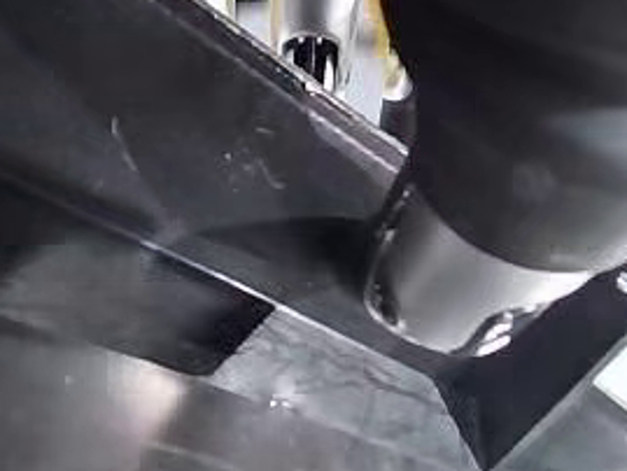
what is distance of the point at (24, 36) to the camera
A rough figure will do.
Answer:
10 cm
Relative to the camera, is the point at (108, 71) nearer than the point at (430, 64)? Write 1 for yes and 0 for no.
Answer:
0
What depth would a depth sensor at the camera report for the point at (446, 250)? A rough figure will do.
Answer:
9 cm
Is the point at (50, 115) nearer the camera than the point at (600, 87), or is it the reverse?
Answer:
the point at (600, 87)
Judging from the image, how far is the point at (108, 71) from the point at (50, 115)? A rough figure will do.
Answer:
1 cm
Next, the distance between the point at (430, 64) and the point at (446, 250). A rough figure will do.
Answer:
3 cm
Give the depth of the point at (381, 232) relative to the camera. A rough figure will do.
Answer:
12 cm
